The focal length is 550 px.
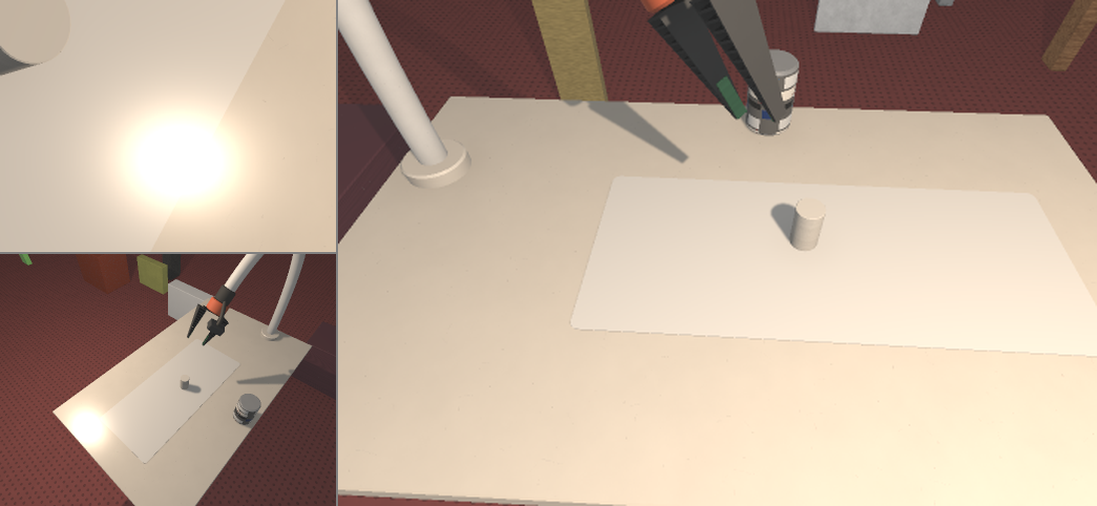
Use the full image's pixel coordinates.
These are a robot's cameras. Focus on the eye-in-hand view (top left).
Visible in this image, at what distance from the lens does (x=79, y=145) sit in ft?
0.99

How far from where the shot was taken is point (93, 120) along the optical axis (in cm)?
30.7

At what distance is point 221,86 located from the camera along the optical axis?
1.178 feet

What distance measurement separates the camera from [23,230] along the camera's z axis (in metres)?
0.28

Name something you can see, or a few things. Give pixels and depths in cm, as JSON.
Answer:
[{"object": "cylinder", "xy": [14, 28], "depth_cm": 22.1}]

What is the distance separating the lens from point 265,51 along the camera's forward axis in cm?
38.3

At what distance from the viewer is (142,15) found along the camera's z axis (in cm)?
32.6
